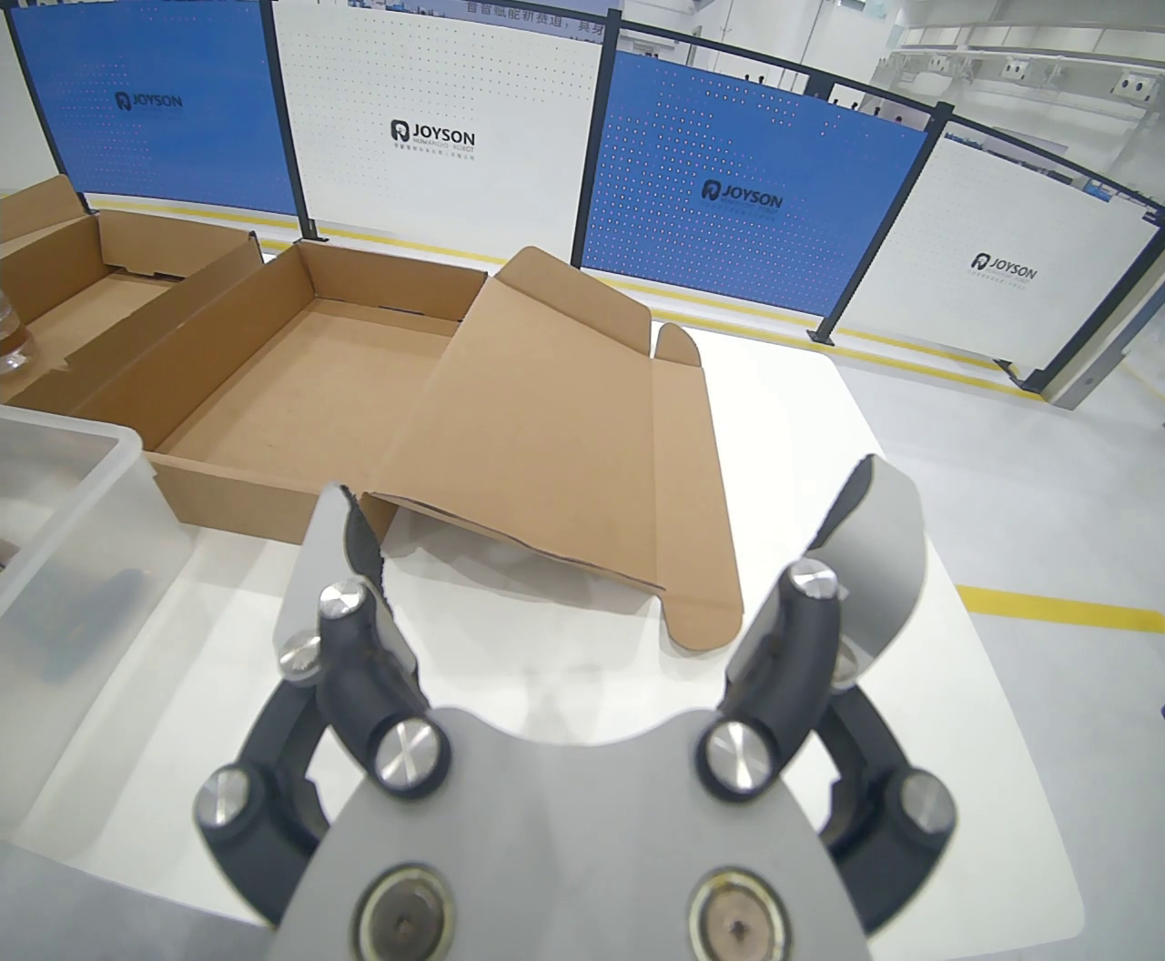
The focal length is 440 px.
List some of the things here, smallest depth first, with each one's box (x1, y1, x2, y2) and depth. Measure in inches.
open brown cardboard box: [34, 241, 743, 650], 14.4 in
white partition panel: [275, 3, 601, 258], 77.9 in
blue partition panel: [582, 53, 924, 315], 80.1 in
white partition panel: [840, 138, 1155, 368], 81.2 in

